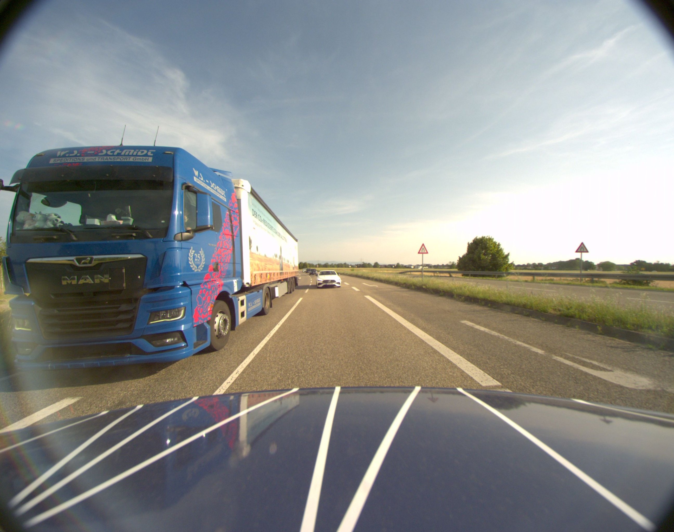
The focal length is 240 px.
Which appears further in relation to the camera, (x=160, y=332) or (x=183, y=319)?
(x=183, y=319)

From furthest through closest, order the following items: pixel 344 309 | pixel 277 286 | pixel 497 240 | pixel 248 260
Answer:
1. pixel 497 240
2. pixel 277 286
3. pixel 344 309
4. pixel 248 260

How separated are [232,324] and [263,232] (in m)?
3.69

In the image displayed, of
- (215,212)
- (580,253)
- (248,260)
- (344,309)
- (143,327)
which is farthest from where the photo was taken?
(580,253)

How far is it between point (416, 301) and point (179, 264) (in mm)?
9678

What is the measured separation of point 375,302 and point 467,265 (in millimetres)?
24518

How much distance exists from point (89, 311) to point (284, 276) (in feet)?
29.8

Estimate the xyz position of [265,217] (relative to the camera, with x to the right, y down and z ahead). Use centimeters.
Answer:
(-263, -187, 862)

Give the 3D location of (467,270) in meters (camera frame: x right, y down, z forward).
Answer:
(17.58, 0.21, 32.18)

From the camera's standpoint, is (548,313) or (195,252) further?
(548,313)

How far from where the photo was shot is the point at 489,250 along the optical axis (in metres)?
29.4

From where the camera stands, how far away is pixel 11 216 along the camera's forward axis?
11.1ft

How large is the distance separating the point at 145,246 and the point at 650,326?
9254 millimetres

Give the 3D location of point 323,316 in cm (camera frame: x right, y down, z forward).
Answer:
(-53, 168, 842)

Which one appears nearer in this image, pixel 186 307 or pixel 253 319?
pixel 186 307

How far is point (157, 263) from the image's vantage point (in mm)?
3326

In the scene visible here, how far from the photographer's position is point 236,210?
6094 mm

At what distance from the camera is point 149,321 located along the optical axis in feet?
10.8

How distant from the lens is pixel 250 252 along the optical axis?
6557mm

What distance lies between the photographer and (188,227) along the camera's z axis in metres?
3.85

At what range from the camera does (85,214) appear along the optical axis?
4384mm

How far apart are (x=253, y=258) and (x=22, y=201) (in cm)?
405

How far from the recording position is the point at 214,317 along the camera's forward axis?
4645 mm
